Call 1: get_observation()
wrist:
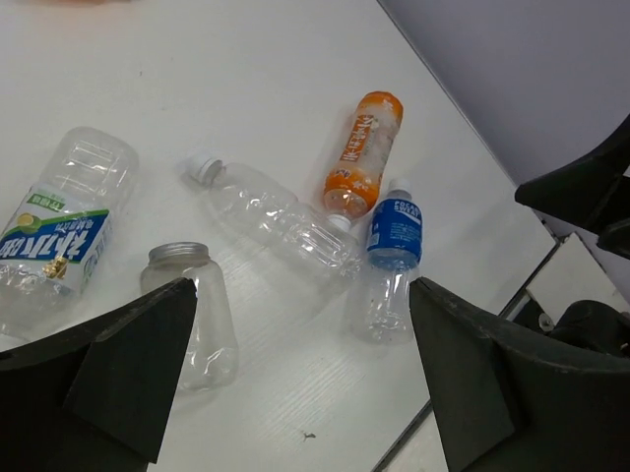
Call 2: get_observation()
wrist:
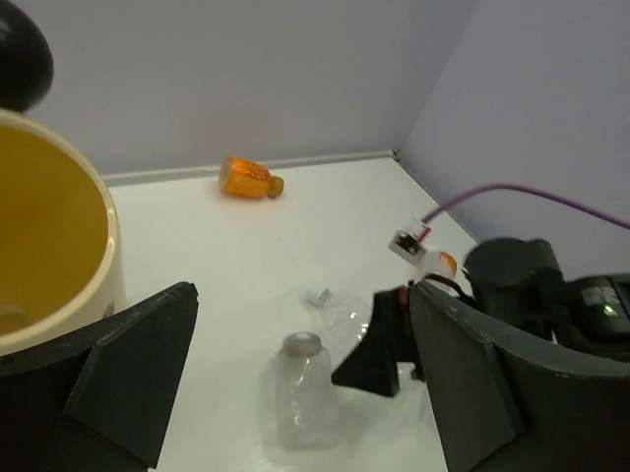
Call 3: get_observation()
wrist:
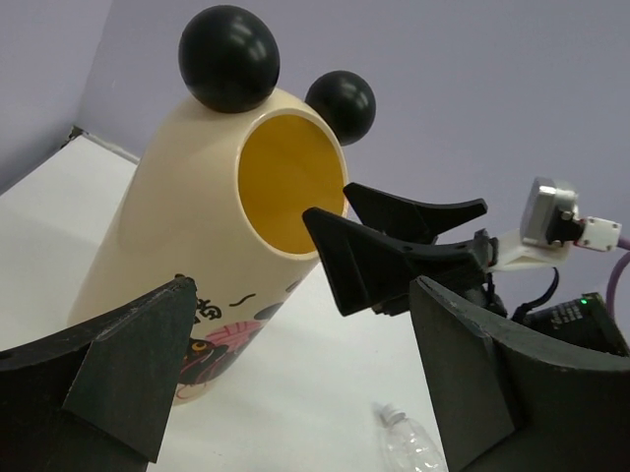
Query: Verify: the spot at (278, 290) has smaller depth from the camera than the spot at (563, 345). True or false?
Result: False
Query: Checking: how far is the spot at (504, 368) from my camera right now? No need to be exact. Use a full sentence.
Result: The image puts the spot at (504, 368) at a depth of 0.08 m.
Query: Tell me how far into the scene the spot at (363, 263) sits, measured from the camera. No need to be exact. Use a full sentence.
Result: The distance between the lens and the spot at (363, 263) is 0.26 m.
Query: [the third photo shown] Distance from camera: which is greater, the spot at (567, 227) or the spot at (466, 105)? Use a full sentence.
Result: When the spot at (567, 227) and the spot at (466, 105) are compared by camera distance, the farther is the spot at (466, 105).
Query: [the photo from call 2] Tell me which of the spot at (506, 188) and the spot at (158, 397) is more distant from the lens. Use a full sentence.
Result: Of the spot at (506, 188) and the spot at (158, 397), the camera is farther from the spot at (506, 188).
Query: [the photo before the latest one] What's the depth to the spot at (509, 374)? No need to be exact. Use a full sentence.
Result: From where the picture was taken, the spot at (509, 374) is about 0.07 m away.
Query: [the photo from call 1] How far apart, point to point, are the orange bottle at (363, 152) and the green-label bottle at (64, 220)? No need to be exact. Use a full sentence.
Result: As the crow flies, the orange bottle at (363, 152) to the green-label bottle at (64, 220) is 0.31 m.
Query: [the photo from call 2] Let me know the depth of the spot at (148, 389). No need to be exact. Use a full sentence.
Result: The z-distance from the camera to the spot at (148, 389) is 0.10 m.
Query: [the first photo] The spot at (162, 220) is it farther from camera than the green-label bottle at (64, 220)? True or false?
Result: True
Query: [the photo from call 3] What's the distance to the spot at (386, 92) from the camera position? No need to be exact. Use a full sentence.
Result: The distance between the lens and the spot at (386, 92) is 0.68 m.
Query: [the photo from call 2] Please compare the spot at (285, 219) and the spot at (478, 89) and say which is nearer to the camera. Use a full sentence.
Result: Looking at the spot at (285, 219) and the spot at (478, 89), the camera sits closer to the spot at (285, 219).
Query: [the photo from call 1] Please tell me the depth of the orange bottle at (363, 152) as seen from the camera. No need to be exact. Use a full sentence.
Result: The orange bottle at (363, 152) is at a depth of 0.46 m.
